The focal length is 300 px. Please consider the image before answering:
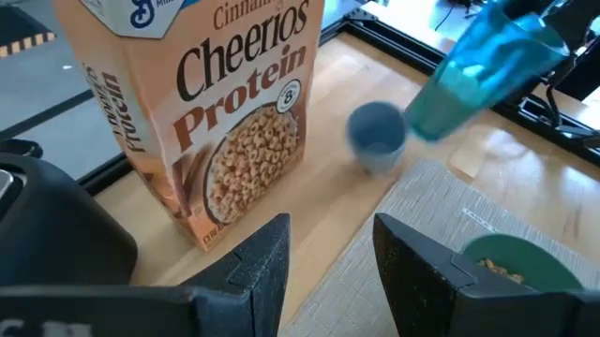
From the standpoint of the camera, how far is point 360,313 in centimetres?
34.8

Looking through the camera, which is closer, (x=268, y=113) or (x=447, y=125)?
(x=268, y=113)

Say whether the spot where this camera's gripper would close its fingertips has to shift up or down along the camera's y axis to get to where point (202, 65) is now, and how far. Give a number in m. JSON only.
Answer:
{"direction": "up", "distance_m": 0.089}

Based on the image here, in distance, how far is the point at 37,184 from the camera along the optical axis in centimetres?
20.6

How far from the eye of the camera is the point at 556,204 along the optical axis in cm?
47.1

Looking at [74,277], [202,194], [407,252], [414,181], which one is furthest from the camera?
[414,181]

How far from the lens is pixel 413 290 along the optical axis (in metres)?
0.07

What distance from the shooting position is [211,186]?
11.88 inches

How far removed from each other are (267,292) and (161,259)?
0.34 meters

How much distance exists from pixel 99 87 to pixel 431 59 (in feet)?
2.11

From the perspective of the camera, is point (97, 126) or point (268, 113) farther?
point (97, 126)

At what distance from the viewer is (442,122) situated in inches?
14.76

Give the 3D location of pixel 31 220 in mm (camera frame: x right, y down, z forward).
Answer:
(-178, 32, 196)

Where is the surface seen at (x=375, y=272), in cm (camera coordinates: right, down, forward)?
(9.0, 12.6, 37.7)

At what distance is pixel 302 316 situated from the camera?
340mm

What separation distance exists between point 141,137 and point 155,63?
5.5cm

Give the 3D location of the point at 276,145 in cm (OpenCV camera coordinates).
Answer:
(-3.2, -3.2, 36.8)

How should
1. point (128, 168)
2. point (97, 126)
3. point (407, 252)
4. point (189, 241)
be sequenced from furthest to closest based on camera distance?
point (97, 126) → point (128, 168) → point (189, 241) → point (407, 252)

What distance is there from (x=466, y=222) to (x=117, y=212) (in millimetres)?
476

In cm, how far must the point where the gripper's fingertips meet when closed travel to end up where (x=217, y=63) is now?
15.4

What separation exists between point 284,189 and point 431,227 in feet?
0.70

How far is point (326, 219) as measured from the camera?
412 mm

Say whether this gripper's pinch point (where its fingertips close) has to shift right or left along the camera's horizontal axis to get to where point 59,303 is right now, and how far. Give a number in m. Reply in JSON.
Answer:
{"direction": "left", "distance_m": 0.040}

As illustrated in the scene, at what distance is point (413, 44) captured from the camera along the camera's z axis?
664 mm

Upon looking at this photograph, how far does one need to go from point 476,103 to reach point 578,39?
10.26 inches

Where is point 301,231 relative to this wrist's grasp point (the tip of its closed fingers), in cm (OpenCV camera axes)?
(-1.2, 5.9, 28.9)
